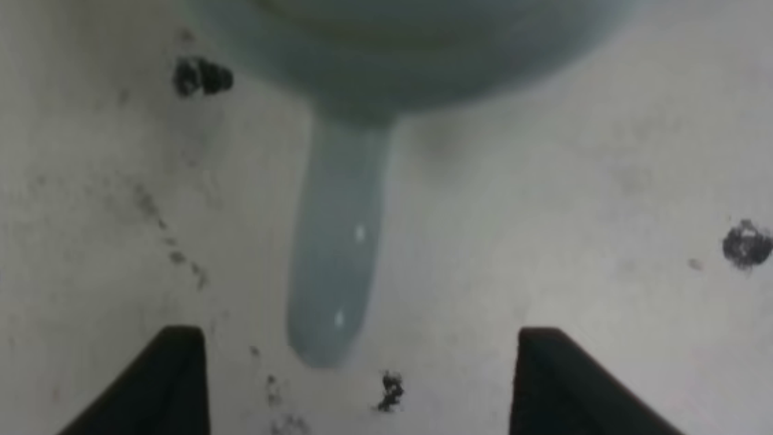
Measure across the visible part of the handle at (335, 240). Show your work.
Real size ≈ 1.6 cm
Endpoints: (296, 235), (375, 246)
Size in the image = √((375 − 296)² + (246 − 235)²) = 80 px
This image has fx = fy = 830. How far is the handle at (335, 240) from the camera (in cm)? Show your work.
Depth = focal length × real size ÷ size in the image = 830 × 1.6 ÷ 80 = 16.6 cm
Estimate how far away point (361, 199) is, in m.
0.167
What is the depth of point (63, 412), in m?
0.185
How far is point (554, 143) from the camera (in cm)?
16.2
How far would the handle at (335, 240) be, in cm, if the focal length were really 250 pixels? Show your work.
Depth = focal length × real size ÷ size in the image = 250 × 1.6 ÷ 80 = 5.0 cm
